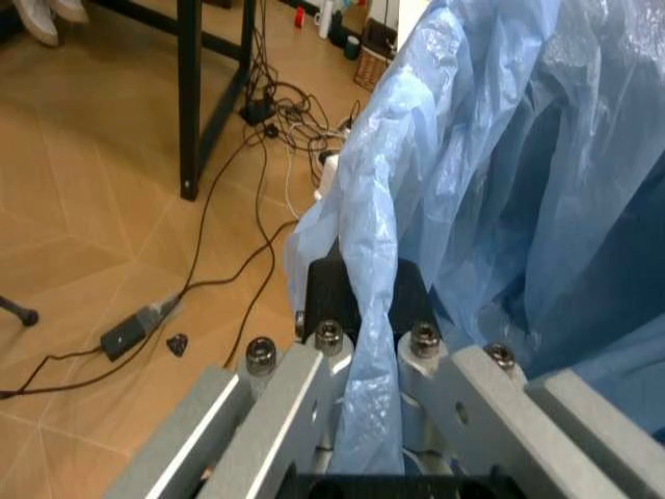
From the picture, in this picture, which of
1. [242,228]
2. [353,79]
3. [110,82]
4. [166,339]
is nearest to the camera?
[166,339]

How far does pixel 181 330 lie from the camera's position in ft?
3.123

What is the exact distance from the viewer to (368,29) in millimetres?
2082

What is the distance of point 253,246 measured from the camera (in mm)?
1183

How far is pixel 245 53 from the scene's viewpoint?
1624 mm

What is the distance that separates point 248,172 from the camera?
4.521 feet

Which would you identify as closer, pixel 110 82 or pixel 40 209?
pixel 40 209

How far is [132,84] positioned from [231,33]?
71.8cm

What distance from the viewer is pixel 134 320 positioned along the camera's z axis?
0.896 meters

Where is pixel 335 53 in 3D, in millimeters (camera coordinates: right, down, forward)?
(16, -993, 2241)

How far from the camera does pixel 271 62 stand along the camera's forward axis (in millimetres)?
1939

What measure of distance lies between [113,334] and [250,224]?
51.7 cm

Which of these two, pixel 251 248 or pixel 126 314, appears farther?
pixel 251 248

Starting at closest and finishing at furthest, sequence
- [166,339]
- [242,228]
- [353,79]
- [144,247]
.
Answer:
[166,339], [144,247], [242,228], [353,79]

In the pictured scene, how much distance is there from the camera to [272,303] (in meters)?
1.088

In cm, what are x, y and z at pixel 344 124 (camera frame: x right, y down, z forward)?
(6.2, -50.9, 178.7)

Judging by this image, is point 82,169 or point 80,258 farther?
point 82,169

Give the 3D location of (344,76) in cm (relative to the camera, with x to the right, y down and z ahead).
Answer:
(7.4, -82.7, 211.2)

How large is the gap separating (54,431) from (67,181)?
0.646m

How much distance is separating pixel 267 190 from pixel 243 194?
0.326 feet

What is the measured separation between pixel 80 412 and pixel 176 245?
43.9 cm

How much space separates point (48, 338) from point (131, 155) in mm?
590

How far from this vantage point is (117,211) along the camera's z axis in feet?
3.602
